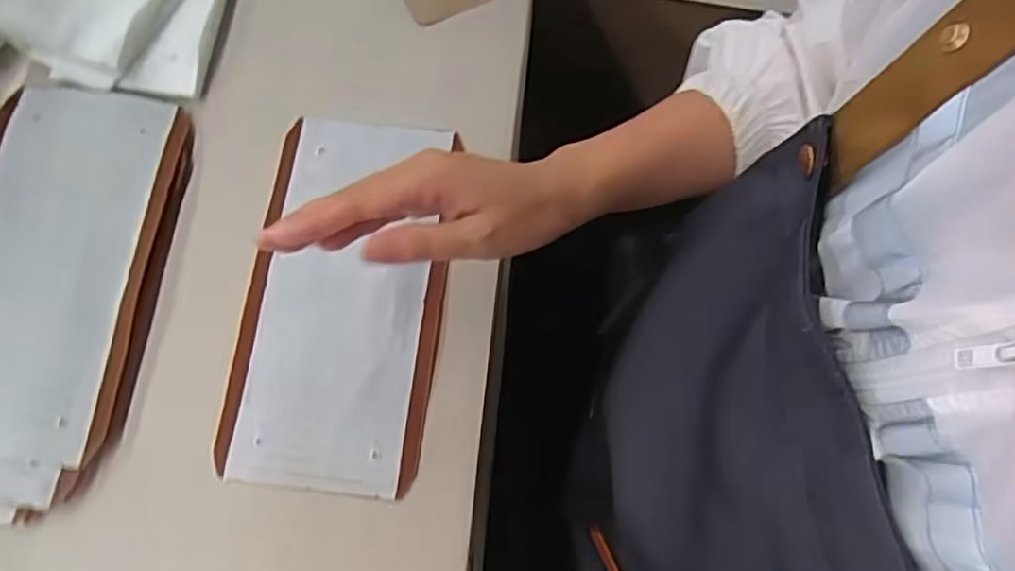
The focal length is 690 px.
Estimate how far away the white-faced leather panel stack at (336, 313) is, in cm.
46.2
